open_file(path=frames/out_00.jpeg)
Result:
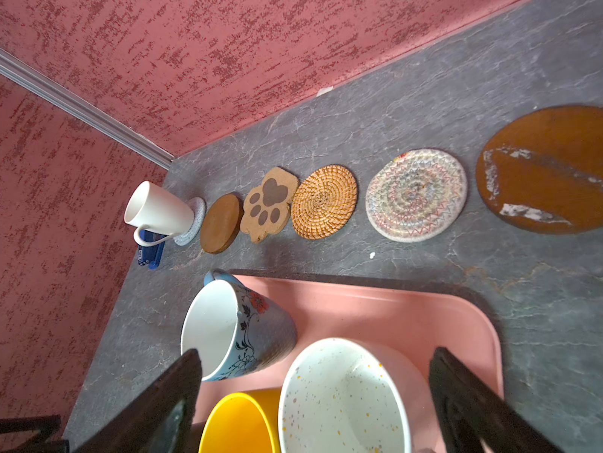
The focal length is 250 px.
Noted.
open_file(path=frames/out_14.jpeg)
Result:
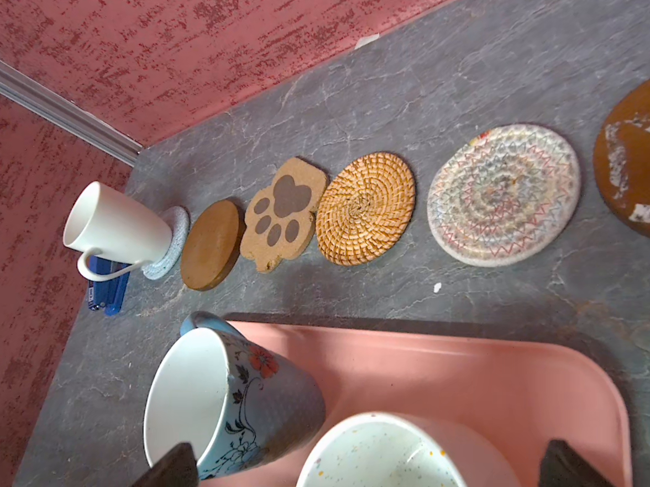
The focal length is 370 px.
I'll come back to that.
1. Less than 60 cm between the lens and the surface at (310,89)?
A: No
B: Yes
B
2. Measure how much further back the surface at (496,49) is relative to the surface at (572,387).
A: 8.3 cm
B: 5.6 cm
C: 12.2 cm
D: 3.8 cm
C
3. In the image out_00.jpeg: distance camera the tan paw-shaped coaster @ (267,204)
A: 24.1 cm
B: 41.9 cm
B
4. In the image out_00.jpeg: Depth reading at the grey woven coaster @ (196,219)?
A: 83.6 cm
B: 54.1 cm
B
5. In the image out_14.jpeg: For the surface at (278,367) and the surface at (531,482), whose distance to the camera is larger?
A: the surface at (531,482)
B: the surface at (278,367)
B
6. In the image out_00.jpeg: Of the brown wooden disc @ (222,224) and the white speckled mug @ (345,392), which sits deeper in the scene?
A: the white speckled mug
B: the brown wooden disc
B
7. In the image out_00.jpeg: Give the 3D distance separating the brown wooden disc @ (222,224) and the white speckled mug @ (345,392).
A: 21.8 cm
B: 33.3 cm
B
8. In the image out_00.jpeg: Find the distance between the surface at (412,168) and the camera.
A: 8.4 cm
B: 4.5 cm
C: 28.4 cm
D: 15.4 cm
C
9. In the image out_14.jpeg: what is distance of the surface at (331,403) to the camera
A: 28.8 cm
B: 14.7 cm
A
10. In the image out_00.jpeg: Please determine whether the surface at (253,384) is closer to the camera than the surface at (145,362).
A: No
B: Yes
B
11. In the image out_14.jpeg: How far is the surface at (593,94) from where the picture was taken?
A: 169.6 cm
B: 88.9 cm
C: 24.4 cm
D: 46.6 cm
C
